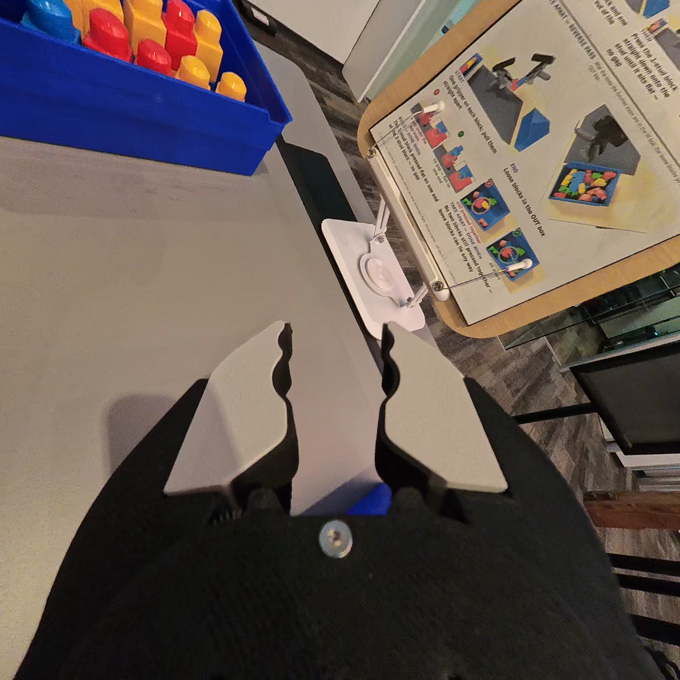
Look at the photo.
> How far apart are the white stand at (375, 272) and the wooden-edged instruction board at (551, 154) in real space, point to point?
approximately 264 mm
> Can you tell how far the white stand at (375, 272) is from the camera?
approximately 490 mm
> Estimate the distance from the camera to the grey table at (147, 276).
approximately 278 mm
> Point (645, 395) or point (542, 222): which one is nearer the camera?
point (542, 222)
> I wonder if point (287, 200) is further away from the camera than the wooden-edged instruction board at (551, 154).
yes
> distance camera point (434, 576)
approximately 46 mm
